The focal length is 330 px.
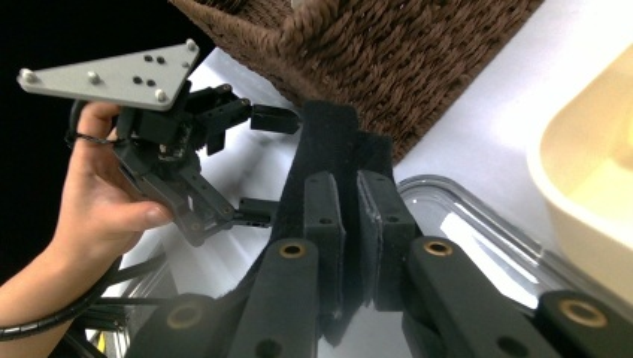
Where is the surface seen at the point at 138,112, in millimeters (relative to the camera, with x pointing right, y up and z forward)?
(-105, 39, 191)

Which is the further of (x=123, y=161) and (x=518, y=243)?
(x=123, y=161)

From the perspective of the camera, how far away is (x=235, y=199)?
29.4 cm

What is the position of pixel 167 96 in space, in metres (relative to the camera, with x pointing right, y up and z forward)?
(-0.085, 0.048, 0.186)

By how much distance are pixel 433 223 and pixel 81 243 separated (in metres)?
0.23

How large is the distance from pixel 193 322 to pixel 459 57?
0.675 ft

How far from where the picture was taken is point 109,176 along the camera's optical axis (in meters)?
0.22

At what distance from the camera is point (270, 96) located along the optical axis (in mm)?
336

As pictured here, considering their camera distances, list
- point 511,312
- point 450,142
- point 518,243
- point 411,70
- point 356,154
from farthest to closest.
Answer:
point 450,142 > point 411,70 > point 518,243 > point 356,154 > point 511,312

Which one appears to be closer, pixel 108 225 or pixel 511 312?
pixel 511 312

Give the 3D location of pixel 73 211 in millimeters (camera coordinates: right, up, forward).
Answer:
(-161, -22, 213)

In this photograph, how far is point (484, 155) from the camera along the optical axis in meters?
0.19

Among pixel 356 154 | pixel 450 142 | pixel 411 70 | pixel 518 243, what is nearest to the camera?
pixel 356 154

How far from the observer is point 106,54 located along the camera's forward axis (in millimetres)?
489

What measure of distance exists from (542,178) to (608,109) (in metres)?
0.05

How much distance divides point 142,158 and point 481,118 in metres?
0.21

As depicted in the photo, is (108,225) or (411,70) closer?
(411,70)

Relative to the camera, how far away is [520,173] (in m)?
0.17

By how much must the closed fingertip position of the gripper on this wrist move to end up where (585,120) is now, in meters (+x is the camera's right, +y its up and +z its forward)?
(0.088, 0.027, 0.003)

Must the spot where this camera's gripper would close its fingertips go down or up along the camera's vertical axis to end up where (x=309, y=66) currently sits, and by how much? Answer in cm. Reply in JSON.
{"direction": "up", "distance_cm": 5.8}

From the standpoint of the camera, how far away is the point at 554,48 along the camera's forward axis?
195mm

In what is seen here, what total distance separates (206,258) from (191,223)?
0.08 meters

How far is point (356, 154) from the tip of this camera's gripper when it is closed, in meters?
0.02

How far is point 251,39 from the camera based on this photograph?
159 millimetres

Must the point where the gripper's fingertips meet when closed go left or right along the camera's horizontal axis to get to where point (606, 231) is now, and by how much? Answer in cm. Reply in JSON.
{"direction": "right", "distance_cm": 6.7}

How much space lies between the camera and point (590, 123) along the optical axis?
118 mm

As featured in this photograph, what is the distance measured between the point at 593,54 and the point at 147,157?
0.894 ft
